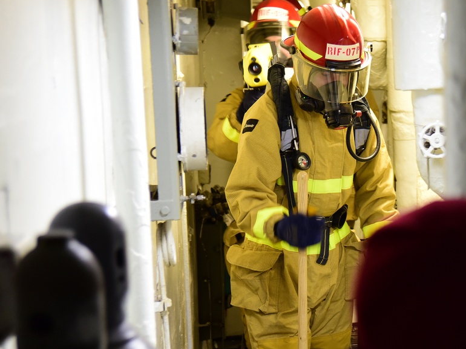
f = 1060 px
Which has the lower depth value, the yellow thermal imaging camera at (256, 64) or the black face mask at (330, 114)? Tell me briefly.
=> The black face mask is closest.
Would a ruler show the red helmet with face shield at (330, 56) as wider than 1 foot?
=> no
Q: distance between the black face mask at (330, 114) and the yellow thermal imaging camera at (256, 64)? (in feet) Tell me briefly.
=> Estimated: 4.2 feet.
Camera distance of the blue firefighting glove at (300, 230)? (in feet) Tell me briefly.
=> 10.8 feet, roughly.
